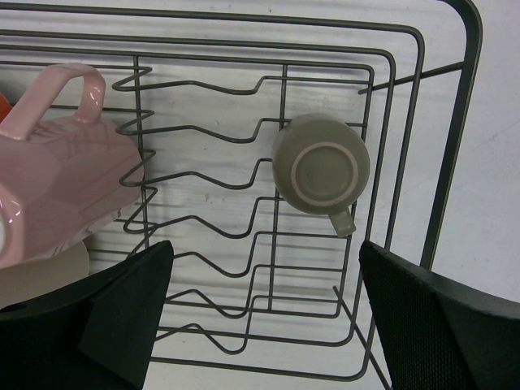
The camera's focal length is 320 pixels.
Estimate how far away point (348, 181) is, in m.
0.193
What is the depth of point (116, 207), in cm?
22.8
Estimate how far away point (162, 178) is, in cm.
27.7
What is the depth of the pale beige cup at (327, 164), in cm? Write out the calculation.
Actual size ≈ 5.9 cm
Edge pixels: (299, 209), (351, 129)
Apparent size = √((351 - 299)² + (209 - 129)²) = 95 px
Depth = focal length × actual size / apparent size = 320 × 5.9 / 95 = 19.9 cm
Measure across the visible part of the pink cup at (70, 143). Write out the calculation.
Actual size ≈ 10.9 cm
Edge pixels: (70, 63), (70, 245)
Apparent size = 245 - 63 = 182 px
